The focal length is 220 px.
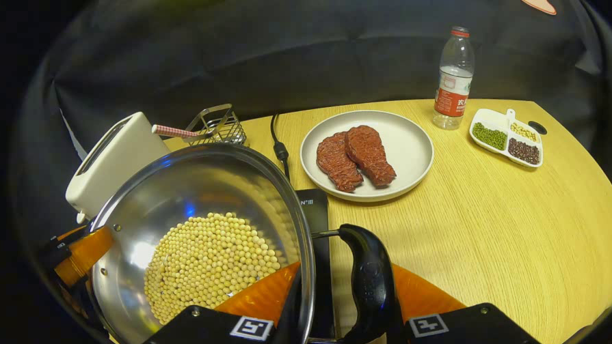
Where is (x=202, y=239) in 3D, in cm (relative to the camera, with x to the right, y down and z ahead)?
(-10.9, 7.7, 19.9)

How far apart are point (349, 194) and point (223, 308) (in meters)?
0.220

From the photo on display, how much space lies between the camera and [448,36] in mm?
303

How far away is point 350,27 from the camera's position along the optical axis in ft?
1.092

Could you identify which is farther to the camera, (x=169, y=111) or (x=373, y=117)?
(x=169, y=111)

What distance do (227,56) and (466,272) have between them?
1.864 feet

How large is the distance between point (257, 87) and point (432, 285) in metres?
0.482

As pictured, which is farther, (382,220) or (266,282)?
(382,220)

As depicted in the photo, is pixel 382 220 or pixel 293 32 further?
pixel 293 32

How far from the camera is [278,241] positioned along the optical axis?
0.176 metres

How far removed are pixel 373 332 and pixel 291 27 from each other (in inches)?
18.97

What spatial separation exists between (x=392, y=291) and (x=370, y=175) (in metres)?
0.224

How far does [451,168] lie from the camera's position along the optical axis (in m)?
0.290

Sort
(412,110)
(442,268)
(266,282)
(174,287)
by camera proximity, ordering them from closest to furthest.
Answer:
(266,282)
(174,287)
(442,268)
(412,110)

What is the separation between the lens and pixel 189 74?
0.396m

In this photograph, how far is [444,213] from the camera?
0.794 ft

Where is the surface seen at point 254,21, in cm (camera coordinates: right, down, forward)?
(-11.3, -32.3, 31.4)

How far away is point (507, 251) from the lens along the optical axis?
167 millimetres

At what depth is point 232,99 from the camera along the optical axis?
458 mm

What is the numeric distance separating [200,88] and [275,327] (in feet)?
1.675

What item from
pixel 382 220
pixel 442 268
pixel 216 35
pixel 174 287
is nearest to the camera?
pixel 174 287

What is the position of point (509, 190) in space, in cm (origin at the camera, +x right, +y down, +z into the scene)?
(30.6, 3.2, 22.4)

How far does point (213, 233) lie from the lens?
0.665 feet
